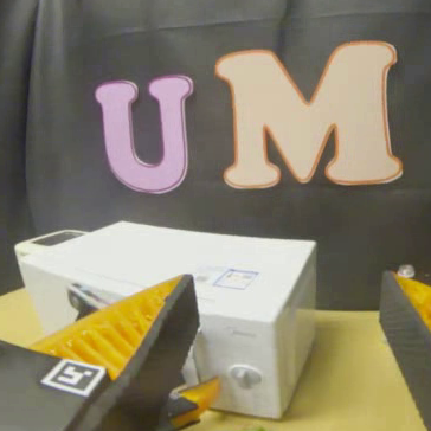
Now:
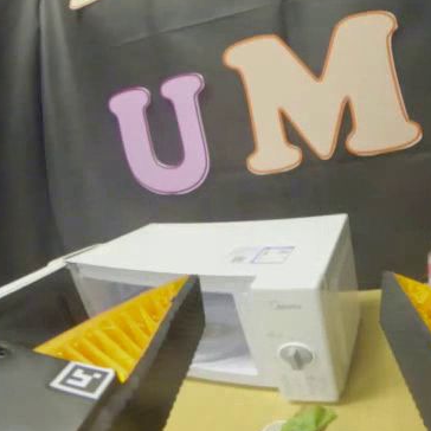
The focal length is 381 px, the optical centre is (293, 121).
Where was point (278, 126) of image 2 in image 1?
[261, 142]
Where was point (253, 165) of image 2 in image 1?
[231, 178]
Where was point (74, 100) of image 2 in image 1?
[61, 83]
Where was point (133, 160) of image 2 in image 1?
[112, 153]
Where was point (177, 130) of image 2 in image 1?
[159, 130]
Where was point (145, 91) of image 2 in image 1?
[132, 86]
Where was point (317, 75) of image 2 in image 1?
[308, 97]
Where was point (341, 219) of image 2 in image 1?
[309, 246]
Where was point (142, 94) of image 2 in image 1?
[130, 88]
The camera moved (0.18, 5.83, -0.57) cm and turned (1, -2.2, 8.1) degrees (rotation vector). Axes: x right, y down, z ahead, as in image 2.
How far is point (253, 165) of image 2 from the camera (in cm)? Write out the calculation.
In image 1: (231, 178)
Lens distortion: too large to triangulate
Depth ≈ 78.4 cm
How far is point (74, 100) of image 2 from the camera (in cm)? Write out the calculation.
In image 1: (61, 83)
Lens distortion: too large to triangulate
Depth ≈ 95.7 cm
